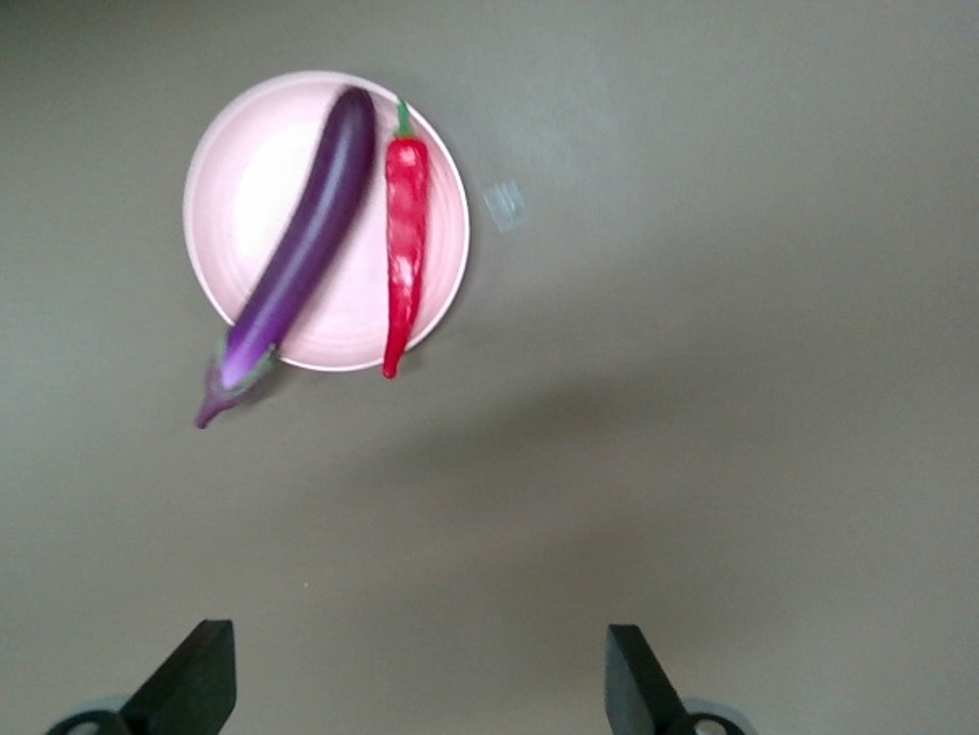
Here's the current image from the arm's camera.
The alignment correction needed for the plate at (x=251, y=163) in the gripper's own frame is 0.140 m left and 0.202 m up.
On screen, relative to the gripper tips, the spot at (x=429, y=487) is higher.
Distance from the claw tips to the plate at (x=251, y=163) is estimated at 0.384 m.
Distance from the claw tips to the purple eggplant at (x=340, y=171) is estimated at 0.323 m.
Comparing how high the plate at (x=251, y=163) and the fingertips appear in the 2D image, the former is higher.
